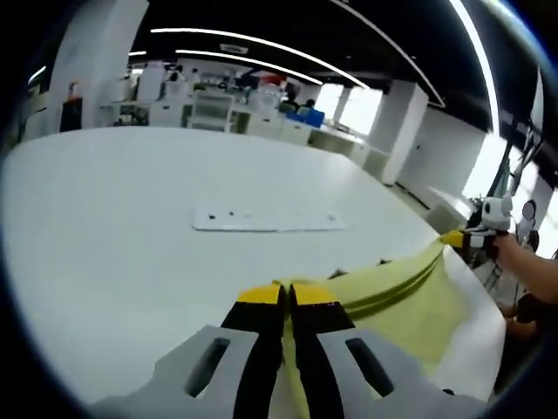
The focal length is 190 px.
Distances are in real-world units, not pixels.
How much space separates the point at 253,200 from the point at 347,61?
5.258 metres

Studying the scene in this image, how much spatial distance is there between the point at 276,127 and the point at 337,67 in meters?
4.194

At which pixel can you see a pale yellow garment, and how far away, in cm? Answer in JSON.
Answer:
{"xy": [410, 301], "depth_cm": 18.2}

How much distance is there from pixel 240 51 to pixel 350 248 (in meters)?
6.635

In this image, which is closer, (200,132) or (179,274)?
(179,274)

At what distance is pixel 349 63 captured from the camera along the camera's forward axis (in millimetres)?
3660

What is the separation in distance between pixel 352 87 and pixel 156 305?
21.522ft

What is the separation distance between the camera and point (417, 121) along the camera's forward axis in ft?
10.404

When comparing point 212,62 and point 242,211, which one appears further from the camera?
point 212,62

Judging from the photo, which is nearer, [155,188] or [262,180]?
[155,188]

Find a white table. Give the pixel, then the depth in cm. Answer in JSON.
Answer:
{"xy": [131, 226], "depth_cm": 18.8}

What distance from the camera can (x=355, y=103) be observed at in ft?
15.813

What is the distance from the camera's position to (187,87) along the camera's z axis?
4.888ft

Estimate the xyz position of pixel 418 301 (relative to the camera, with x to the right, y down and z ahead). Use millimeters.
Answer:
(186, 135, 187)

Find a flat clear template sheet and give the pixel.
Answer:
(266, 220)

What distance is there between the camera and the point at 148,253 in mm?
170

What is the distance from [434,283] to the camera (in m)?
0.223

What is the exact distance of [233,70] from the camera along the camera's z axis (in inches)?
188.39

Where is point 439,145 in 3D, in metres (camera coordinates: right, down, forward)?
(3.713, -1.466, 3.156)

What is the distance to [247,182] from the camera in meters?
0.386
